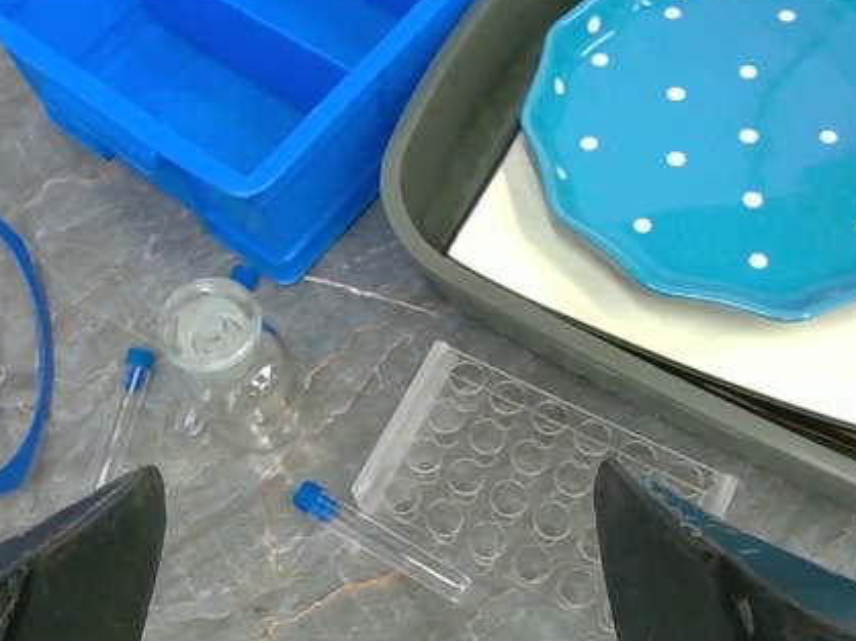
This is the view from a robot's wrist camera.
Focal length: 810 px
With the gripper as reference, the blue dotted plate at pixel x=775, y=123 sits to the right.
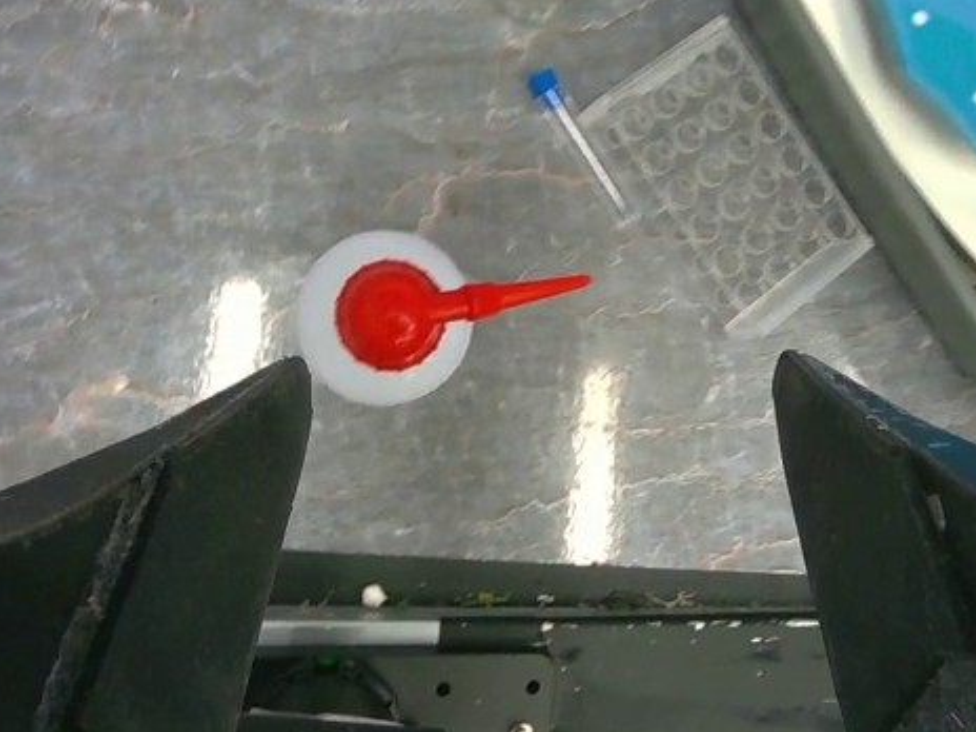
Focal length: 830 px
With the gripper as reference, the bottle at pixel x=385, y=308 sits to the left.
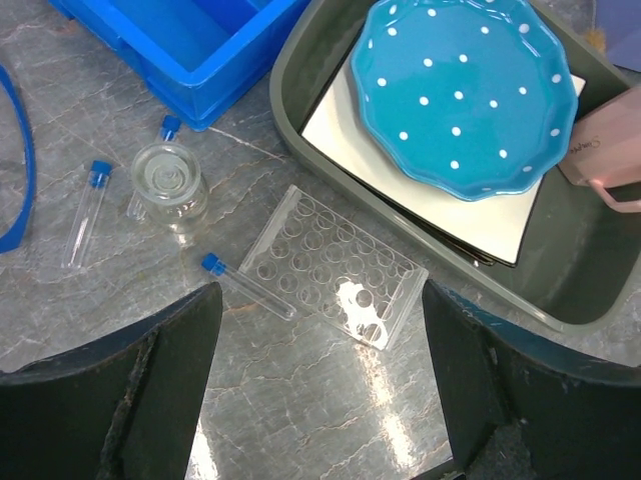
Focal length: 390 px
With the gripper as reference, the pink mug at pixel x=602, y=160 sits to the right.
